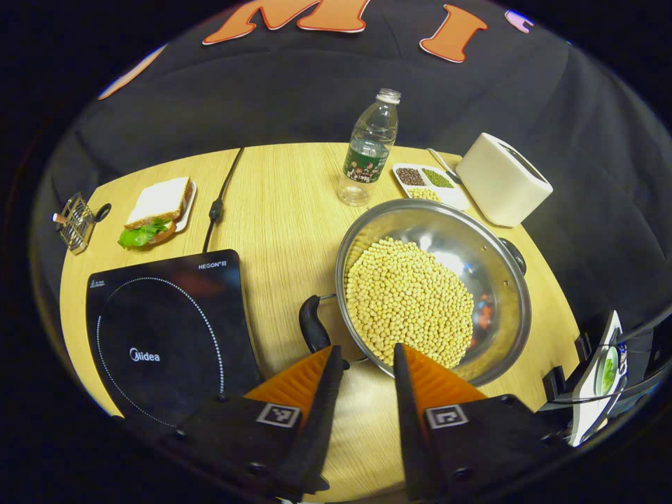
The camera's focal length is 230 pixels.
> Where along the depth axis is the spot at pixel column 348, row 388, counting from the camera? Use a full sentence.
The camera sees the spot at pixel column 348, row 388 at a depth of 20 cm.
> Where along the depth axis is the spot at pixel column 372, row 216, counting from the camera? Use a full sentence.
The camera sees the spot at pixel column 372, row 216 at a depth of 25 cm.
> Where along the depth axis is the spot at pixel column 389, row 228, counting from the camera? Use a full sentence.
The camera sees the spot at pixel column 389, row 228 at a depth of 29 cm.
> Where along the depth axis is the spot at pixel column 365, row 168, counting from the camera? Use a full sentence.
The camera sees the spot at pixel column 365, row 168 at a depth of 30 cm.
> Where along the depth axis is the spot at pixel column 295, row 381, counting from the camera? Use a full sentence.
The camera sees the spot at pixel column 295, row 381 at a depth of 9 cm.
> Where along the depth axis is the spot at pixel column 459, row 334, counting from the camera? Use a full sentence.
The camera sees the spot at pixel column 459, row 334 at a depth of 24 cm.
